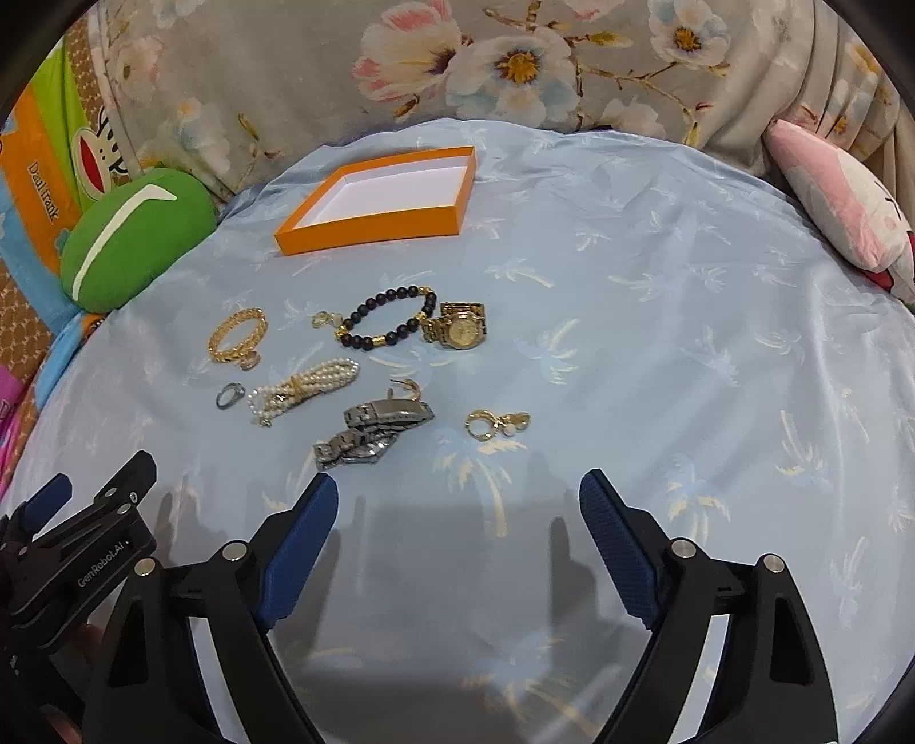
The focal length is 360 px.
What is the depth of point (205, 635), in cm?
10.1
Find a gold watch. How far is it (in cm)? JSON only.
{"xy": [462, 324], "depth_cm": 19.9}
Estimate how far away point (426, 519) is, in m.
0.140
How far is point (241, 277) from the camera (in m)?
0.333
